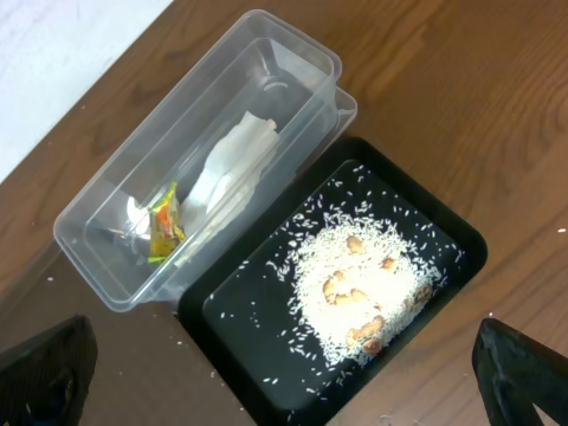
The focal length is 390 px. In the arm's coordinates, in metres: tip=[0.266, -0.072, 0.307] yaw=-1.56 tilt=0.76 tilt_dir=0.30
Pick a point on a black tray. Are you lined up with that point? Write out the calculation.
Black tray: at (233, 315)
Where the gripper would land if it went straight down: (363, 334)
Offset right in the image ≈ -0.139 m
Offset up in the image ≈ 0.019 m
Image right, in the arm's axes = (cos(yaw), sin(yaw)) = (cos(-1.56), sin(-1.56)) = (0.011, -1.000)
Image up, in the arm's axes = (-sin(yaw), cos(yaw)) = (1.000, 0.011)
Move = offset right * image right + offset up * image up = -0.139 * (0.011, -1.000) + 0.019 * (1.000, 0.011) = (0.017, 0.139) m
Goal = tip + move = (0.266, -0.072) + (0.017, 0.139) = (0.283, 0.067) m
Length of the move = sqrt(0.017^2 + 0.139^2) = 0.140 m
Lined up (within 0.02 m)? 0.140 >= 0.02, so no
